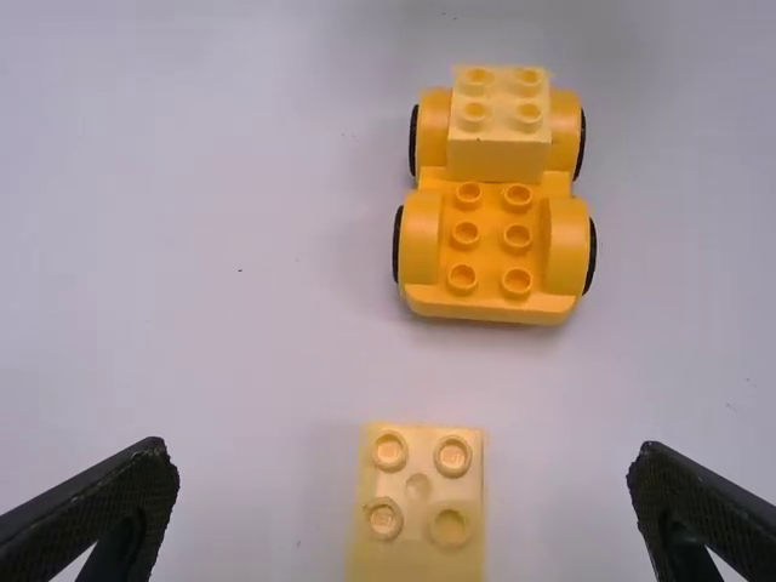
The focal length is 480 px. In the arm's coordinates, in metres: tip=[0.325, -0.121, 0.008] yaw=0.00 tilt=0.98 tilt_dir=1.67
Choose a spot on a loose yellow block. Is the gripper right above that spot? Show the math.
Loose yellow block: at (418, 540)
Where the gripper would land: (416, 486)
Offset right in the image: about 0.000 m
Offset up in the image: about -0.012 m
Image right, in the arm's axes = (cos(yaw), sin(yaw)) = (cos(0.00), sin(0.00)) = (1.000, 0.000)
Image up, in the arm's axes = (-sin(yaw), cos(yaw)) = (0.000, 1.000)
Move = offset right * image right + offset up * image up = 0.000 * (1.000, 0.000) + (-0.012) * (0.000, 1.000) = (0.000, -0.012) m
New position = tip + move = (0.325, -0.121) + (0.000, -0.012) = (0.325, -0.133) m
Length of the move = sqrt(0.000^2 + (-0.012)^2) = 0.012 m
Lined up (within 0.02 m)? 0.012 < 0.02, so yes
